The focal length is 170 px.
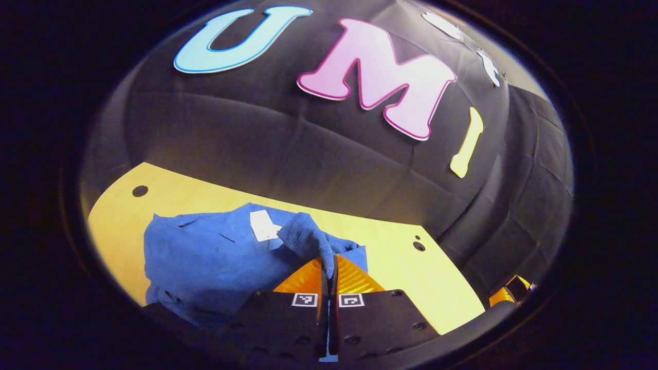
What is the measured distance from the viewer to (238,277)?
196 mm

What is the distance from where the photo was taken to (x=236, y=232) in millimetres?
280

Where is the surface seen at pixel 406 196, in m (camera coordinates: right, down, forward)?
(0.250, 0.025, 0.474)

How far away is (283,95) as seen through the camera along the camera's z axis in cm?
25.8

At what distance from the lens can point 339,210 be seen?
0.466 metres

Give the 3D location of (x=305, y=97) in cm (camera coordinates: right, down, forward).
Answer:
(-4.2, -20.0, 26.9)

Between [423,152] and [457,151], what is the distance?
170 mm

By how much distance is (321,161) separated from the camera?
0.363 meters

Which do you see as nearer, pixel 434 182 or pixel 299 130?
pixel 299 130

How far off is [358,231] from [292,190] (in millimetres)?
219

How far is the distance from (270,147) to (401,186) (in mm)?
373

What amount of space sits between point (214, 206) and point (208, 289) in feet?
0.749

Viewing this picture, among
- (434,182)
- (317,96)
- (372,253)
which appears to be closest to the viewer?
(317,96)

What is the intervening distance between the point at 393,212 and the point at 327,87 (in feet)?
1.488

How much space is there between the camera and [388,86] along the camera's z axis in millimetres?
272

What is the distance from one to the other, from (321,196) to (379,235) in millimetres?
215

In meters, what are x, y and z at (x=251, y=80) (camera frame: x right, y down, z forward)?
(-0.145, -0.235, 0.224)

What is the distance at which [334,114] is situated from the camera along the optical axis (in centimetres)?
30.0

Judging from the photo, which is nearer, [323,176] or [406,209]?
[323,176]

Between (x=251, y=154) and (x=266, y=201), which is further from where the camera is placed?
(x=266, y=201)

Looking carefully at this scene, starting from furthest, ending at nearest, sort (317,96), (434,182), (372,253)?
(434,182) > (372,253) > (317,96)

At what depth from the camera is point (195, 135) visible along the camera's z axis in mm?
255

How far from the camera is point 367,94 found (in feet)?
0.919
